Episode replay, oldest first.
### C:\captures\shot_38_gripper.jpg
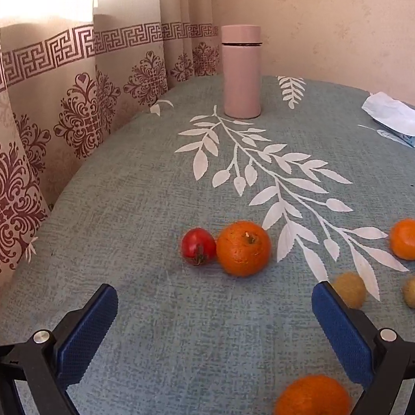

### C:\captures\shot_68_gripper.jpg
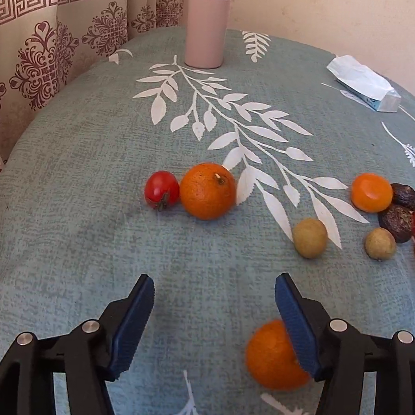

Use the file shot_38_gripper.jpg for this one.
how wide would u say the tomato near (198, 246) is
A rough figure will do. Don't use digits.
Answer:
twenty-five millimetres
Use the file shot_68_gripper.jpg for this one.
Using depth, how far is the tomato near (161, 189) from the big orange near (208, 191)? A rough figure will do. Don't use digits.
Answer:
thirty-one millimetres
